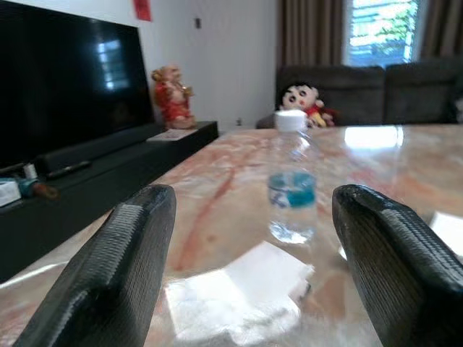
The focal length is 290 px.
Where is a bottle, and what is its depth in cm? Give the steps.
Location: (291, 183)
Edges: (291, 243), (294, 110)
Apparent size = √((294 − 291)² + (243 − 110)²) = 133 px
Real size ≈ 13.7 cm
Distance from the camera = focal length × real size / apparent size = 290 × 13.7 / 133 = 29.9 cm
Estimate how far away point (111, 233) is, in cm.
6.5
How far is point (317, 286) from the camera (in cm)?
24.5
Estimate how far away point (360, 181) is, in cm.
44.9
